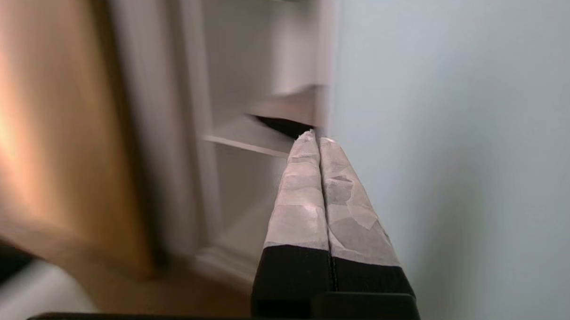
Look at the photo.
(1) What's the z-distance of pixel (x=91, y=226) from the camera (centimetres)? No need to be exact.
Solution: 114 centimetres or so.
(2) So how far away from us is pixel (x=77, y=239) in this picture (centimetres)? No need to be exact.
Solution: The camera is 127 centimetres from pixel (x=77, y=239).
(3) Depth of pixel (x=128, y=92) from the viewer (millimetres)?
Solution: About 821 millimetres from the camera.
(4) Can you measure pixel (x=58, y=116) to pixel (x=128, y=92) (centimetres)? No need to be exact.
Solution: Around 35 centimetres, point to point.
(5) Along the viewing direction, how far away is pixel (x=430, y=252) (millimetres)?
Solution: The camera is 658 millimetres from pixel (x=430, y=252).
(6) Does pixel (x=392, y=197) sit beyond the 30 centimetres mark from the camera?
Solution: yes
